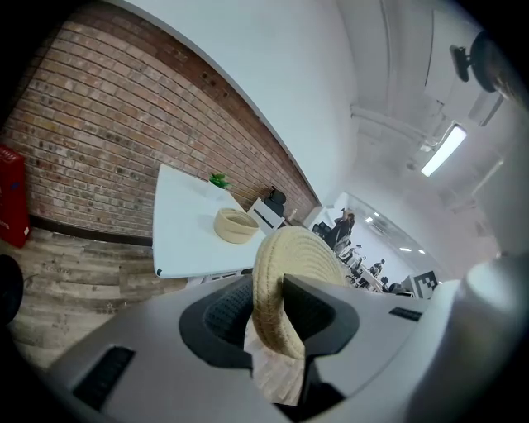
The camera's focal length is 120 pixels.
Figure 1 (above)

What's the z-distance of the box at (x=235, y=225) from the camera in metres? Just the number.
0.46
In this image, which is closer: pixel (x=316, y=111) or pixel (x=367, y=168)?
pixel (x=316, y=111)
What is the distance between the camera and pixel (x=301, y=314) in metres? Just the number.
0.08
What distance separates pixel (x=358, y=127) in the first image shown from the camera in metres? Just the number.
1.89
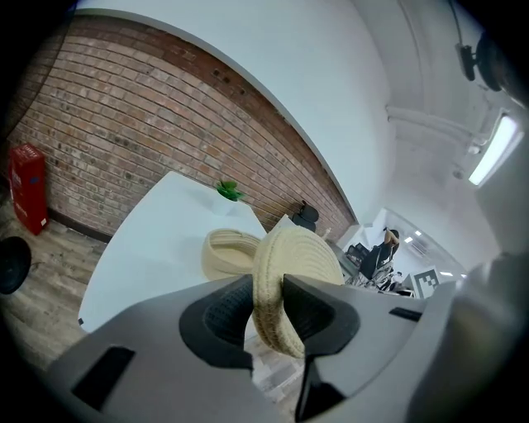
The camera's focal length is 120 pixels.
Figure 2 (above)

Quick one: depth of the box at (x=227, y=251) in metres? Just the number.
0.38
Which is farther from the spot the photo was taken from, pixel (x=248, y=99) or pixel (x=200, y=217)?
pixel (x=248, y=99)
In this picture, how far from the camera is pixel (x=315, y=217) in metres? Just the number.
1.29
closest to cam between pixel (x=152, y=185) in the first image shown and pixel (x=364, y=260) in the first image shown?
pixel (x=152, y=185) in the first image shown
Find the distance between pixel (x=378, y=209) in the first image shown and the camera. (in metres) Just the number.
2.39
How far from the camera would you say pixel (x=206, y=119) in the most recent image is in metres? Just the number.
0.60
